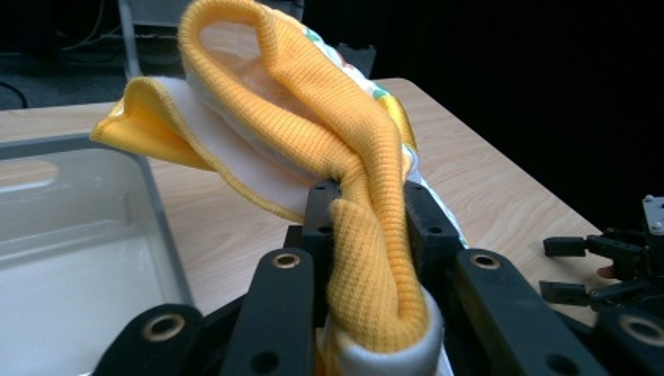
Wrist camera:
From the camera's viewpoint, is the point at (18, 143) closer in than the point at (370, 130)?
No.
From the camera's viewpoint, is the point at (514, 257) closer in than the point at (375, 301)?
No.
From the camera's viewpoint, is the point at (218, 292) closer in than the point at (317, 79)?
No.
